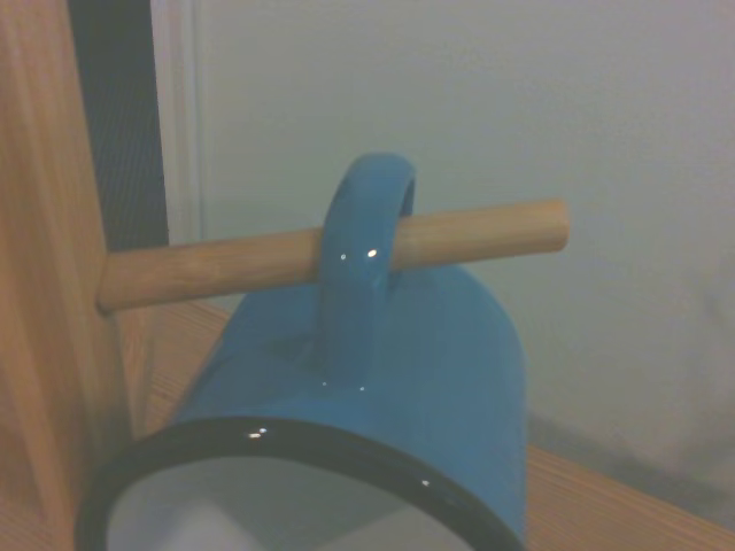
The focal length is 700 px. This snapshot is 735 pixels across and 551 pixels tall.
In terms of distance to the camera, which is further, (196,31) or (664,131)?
(196,31)

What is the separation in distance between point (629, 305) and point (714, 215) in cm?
11.0

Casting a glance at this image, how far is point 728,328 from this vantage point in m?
0.58

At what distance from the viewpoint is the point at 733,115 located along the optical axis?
1.634 ft

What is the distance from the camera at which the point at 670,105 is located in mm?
515

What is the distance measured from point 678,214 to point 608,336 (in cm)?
13.8

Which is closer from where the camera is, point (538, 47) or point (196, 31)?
point (538, 47)

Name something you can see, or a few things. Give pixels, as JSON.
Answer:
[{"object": "upright post", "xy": [52, 288]}, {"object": "wooden peg", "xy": [481, 232]}]

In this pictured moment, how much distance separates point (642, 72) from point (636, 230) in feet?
0.42

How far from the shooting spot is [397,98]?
623mm

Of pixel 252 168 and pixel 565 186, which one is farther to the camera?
pixel 252 168

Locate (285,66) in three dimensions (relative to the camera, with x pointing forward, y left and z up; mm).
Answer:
(665, 75, 201)

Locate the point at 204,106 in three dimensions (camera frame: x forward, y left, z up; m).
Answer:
(0.743, 0.168, 0.182)

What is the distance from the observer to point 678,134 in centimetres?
52.3

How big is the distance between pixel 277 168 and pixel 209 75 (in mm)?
113

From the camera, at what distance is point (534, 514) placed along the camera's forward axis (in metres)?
0.37

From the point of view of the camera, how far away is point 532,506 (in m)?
0.37

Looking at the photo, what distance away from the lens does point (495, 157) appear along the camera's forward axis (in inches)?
23.80
